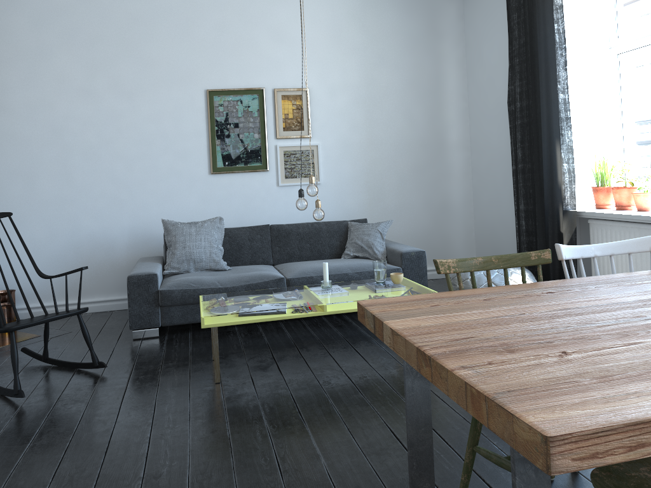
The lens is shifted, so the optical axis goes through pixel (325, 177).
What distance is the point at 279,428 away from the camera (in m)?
2.54

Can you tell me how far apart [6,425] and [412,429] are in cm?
213

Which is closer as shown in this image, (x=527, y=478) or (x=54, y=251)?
(x=527, y=478)

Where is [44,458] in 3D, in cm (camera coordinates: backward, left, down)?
(-237, 119, 119)

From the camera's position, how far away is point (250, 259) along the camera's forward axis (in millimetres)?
5015

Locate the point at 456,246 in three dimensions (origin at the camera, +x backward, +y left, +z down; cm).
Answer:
(-597, -139, 74)

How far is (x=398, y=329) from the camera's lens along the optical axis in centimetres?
149

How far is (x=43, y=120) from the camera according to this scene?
16.6 ft

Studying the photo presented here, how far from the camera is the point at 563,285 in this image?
1916 mm

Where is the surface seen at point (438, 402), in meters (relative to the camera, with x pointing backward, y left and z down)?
(-2.74, -0.55, 1.10)

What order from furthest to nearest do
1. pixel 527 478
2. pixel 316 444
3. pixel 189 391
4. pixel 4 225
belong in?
pixel 4 225 > pixel 189 391 > pixel 316 444 > pixel 527 478

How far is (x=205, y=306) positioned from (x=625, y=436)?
10456 millimetres

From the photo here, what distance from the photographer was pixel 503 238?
215 inches

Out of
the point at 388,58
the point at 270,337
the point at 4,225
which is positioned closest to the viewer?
the point at 270,337

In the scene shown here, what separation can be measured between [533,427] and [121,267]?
15.9 feet

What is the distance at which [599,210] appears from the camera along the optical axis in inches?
168

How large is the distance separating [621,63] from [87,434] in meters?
4.50

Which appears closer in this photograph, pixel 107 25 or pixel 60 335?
pixel 60 335

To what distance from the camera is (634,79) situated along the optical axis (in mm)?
4390

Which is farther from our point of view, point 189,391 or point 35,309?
point 35,309

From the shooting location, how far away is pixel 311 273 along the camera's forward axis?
4445mm

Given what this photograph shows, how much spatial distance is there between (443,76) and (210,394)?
4.16m

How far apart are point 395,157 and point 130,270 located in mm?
2829
